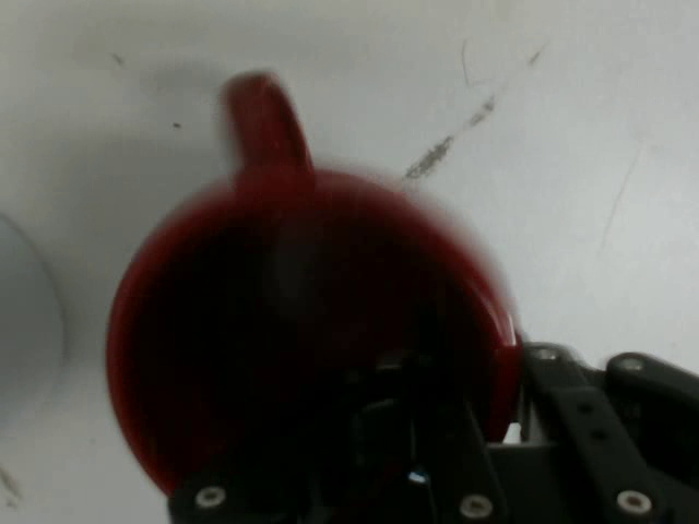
the camera and pixel (487, 102) more than 140 millimetres apart?
A) Yes
B) No
Answer:
A
the camera and pixel (673, 117) more than 200 millimetres apart?
A) Yes
B) No
Answer:
A
the camera and pixel (573, 139) more than 400 millimetres apart?
A) No
B) Yes
Answer:
A
